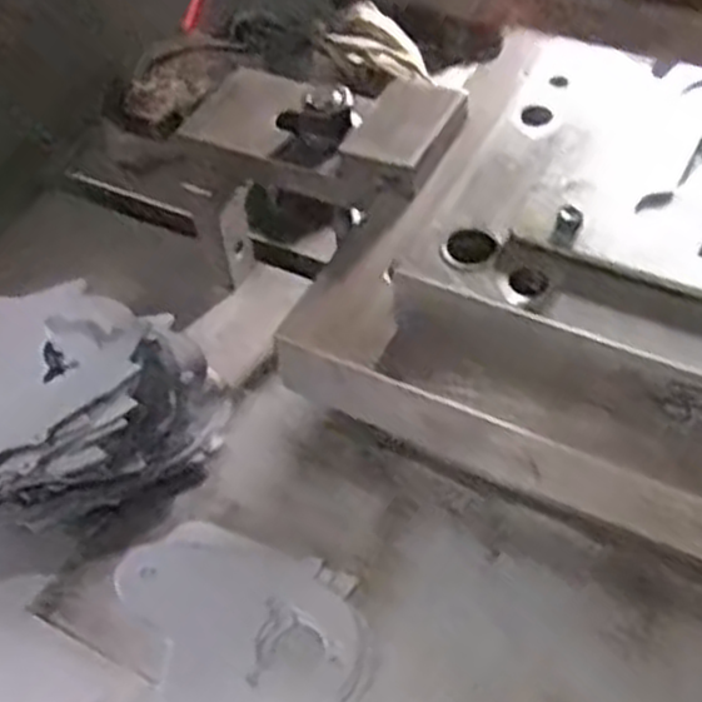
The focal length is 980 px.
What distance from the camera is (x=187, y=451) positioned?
641 millimetres

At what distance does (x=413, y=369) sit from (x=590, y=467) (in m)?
0.104

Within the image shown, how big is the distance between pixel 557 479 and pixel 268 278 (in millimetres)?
332

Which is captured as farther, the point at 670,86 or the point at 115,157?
the point at 115,157

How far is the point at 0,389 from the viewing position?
22.85 inches

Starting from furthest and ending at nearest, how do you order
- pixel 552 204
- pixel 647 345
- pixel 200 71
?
pixel 200 71, pixel 552 204, pixel 647 345

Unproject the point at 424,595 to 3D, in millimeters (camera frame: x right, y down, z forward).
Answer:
(44, 146, 586)

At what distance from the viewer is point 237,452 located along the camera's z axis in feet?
2.158

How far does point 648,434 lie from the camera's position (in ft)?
1.569

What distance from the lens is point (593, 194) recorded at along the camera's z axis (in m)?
0.501

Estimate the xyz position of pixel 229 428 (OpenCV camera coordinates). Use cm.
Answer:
(-8.2, 5.3, 66.4)

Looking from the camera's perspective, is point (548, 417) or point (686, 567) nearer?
point (548, 417)

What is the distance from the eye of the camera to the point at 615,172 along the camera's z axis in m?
0.513

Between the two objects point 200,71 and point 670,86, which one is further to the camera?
point 200,71

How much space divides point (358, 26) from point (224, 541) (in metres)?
0.421

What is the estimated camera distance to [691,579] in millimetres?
571

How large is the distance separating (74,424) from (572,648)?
12.24 inches

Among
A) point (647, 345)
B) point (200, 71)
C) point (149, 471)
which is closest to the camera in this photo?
point (647, 345)

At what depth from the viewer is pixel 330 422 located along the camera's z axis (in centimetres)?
66.1

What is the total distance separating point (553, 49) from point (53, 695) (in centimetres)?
48.5

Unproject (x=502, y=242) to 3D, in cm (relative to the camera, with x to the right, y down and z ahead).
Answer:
(7.7, -5.5, 49.4)

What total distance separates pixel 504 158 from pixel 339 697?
313 mm

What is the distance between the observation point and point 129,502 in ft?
2.084
